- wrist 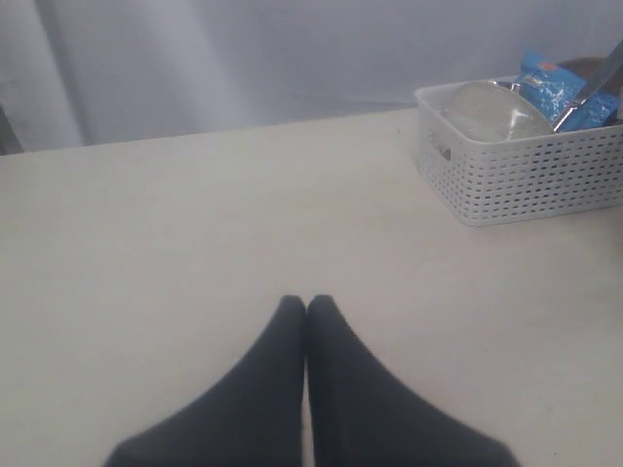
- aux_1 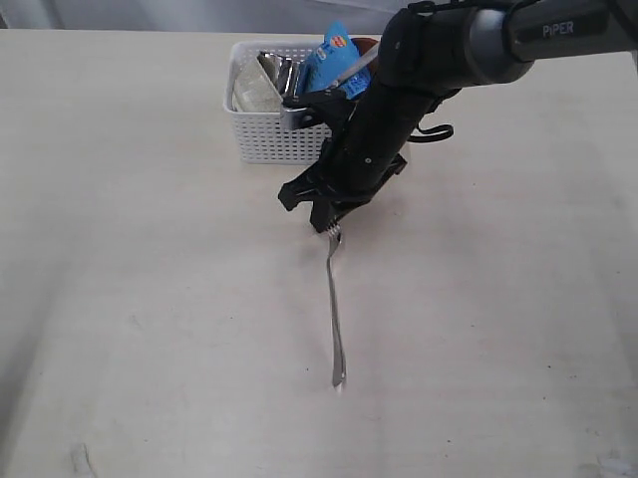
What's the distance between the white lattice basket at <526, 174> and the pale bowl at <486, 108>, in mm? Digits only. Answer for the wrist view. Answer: 95
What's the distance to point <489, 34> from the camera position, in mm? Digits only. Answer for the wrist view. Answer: 720
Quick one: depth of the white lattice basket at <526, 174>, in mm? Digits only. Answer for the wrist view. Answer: 444
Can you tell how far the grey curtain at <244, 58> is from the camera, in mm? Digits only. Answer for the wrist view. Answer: 679
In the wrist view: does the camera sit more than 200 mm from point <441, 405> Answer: Yes.
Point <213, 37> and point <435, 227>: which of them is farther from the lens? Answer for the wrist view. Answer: point <213, 37>
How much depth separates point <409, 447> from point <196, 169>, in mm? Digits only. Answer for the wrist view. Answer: 571
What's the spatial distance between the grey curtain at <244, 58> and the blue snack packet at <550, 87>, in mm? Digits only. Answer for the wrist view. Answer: 395
